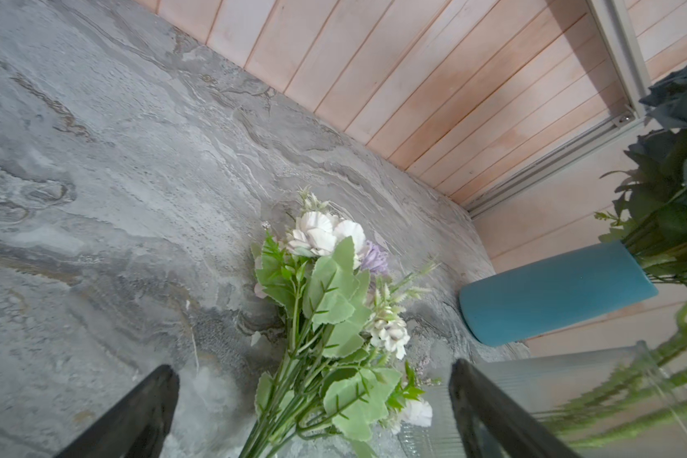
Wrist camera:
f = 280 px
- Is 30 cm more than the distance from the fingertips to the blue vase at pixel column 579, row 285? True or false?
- False.
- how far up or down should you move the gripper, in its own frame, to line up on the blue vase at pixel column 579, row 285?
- Down: 14.7 cm.
